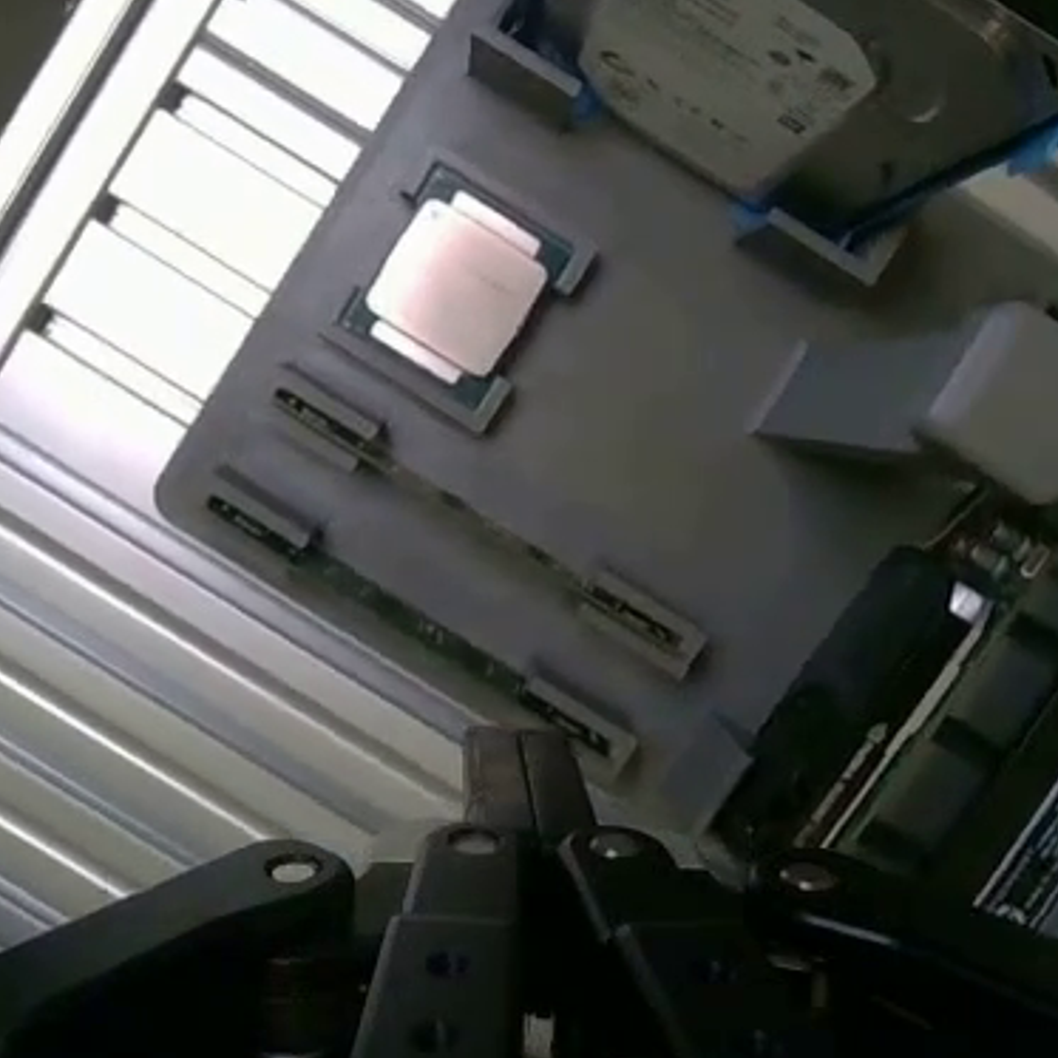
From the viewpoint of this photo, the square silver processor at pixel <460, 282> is 0.319 metres away.
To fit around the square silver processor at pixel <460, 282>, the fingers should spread 0.042 metres.
